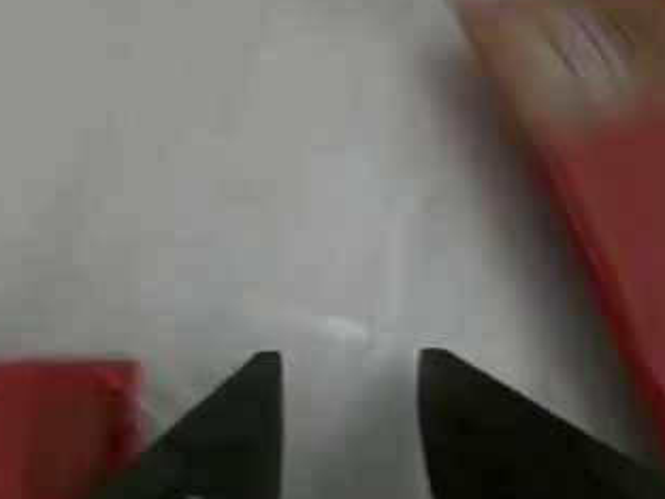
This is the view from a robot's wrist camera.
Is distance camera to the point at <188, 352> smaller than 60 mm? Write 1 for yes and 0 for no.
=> 0
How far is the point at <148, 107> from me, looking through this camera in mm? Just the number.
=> 121
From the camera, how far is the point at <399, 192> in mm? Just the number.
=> 126
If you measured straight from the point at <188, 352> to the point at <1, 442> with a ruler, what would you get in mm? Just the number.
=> 32
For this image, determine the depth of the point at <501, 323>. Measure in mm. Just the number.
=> 124
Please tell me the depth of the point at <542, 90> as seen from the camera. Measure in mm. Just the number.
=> 125
